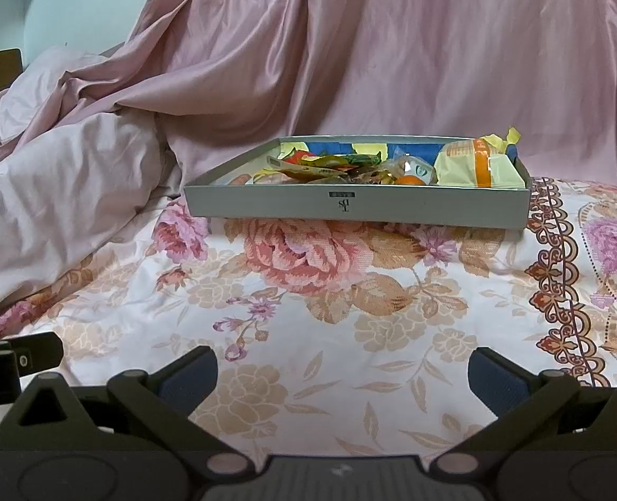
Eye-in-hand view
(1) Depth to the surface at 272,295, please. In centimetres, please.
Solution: 37.6 centimetres
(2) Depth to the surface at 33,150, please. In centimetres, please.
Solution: 38.5 centimetres
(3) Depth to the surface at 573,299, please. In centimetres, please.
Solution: 29.1 centimetres
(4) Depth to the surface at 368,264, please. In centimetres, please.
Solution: 38.3 centimetres
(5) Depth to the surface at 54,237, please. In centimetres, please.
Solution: 39.2 centimetres
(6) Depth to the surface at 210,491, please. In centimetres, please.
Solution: 4.9 centimetres
